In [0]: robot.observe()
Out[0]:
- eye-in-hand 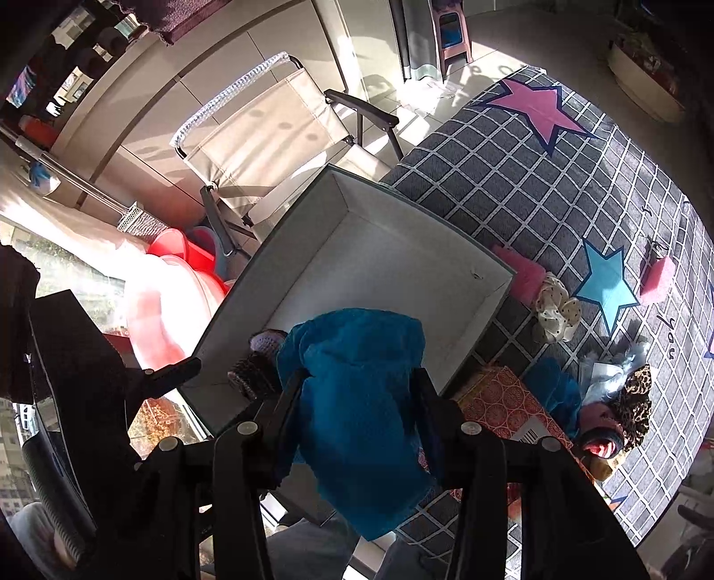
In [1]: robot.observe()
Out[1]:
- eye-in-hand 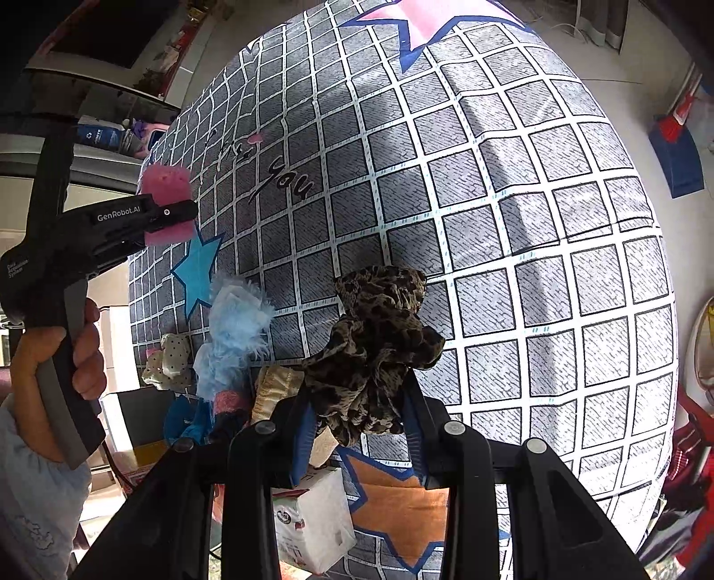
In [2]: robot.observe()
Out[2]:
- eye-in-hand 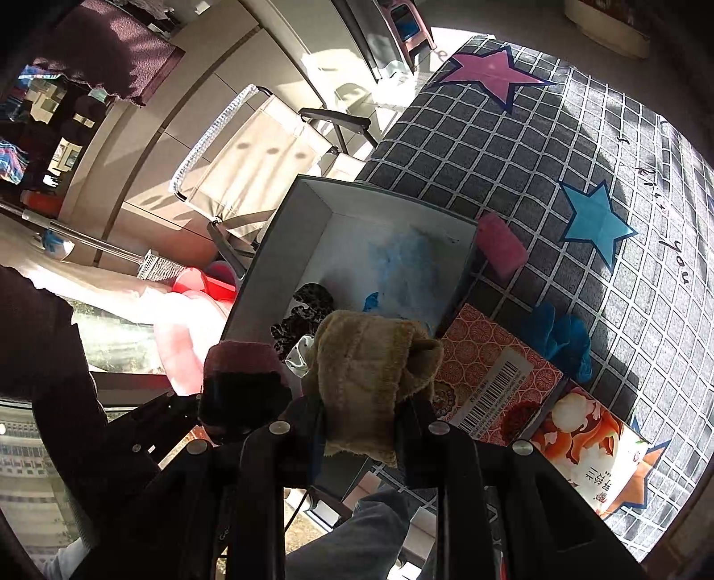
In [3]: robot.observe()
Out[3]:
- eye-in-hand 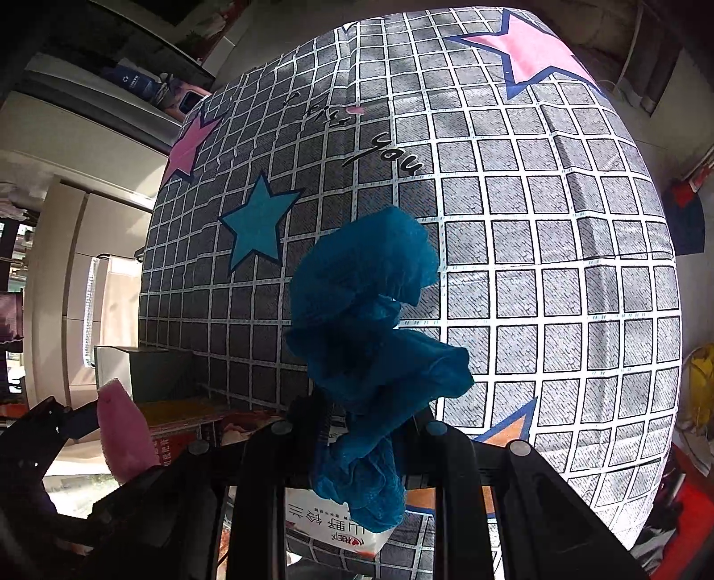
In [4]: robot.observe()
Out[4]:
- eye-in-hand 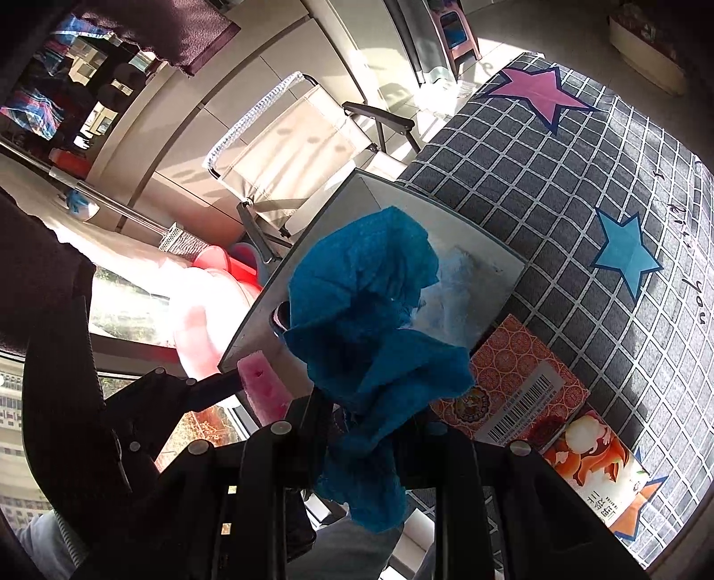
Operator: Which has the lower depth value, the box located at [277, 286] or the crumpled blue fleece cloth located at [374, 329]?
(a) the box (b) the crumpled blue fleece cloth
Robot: (b) the crumpled blue fleece cloth
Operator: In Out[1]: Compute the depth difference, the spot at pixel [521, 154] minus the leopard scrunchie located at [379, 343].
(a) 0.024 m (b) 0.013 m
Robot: (a) 0.024 m
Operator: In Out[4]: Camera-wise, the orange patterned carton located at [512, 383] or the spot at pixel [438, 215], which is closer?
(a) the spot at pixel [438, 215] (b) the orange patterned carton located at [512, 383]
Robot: (b) the orange patterned carton located at [512, 383]
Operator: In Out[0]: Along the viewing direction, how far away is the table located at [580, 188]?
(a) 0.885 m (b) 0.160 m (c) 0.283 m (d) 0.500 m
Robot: (c) 0.283 m
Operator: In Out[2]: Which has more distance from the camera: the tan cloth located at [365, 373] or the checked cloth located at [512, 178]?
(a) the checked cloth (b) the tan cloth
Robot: (a) the checked cloth
